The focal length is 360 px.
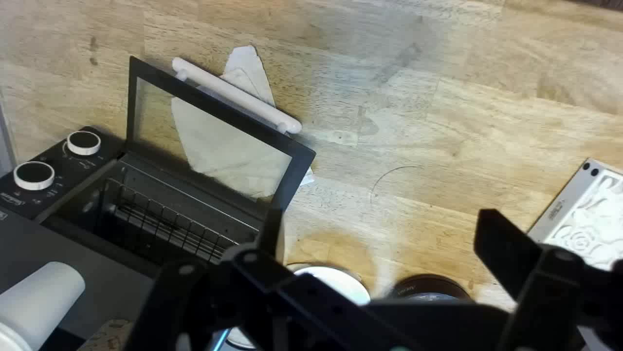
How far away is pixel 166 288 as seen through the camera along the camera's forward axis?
0.323ft

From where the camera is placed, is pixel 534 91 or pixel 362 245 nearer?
pixel 534 91

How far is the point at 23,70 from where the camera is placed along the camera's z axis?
58.6 centimetres

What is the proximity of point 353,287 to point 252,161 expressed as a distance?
29.6 cm

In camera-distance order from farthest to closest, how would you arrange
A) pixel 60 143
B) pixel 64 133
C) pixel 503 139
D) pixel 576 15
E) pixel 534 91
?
pixel 64 133 → pixel 60 143 → pixel 503 139 → pixel 534 91 → pixel 576 15

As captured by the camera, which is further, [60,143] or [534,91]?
[60,143]

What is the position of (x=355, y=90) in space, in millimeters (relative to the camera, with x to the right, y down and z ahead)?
(58, -122, 500)

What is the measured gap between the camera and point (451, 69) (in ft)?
1.522

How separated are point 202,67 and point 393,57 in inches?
10.77

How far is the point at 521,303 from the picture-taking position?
87 millimetres

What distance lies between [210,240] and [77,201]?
0.196 metres

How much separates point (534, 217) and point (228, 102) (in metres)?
0.486

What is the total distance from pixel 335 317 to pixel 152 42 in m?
0.549

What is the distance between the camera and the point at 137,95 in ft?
1.697

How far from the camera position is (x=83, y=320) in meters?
0.518

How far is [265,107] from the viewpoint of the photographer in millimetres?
510

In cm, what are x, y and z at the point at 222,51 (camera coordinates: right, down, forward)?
(-13.1, -17.9, 50.8)

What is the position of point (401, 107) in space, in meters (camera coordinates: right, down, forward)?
(0.122, -0.098, 0.499)

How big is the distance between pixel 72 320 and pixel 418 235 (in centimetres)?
54.3

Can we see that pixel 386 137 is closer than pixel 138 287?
No

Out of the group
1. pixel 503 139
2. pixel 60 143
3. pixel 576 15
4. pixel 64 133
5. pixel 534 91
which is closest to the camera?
pixel 576 15

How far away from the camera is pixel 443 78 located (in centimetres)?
47.1

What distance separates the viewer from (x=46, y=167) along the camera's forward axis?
48.3 centimetres
